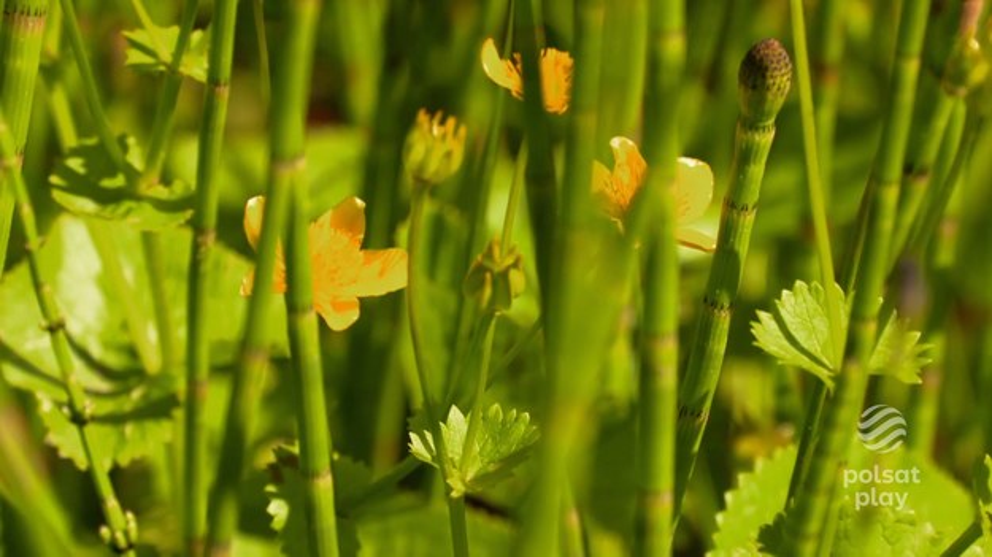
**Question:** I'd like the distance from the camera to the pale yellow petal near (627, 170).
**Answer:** 45.7 centimetres.

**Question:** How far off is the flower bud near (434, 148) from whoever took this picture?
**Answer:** 42.1 centimetres.

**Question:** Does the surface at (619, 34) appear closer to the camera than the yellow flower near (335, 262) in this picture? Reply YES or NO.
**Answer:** YES.

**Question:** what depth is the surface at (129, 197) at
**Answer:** 53.9 centimetres.

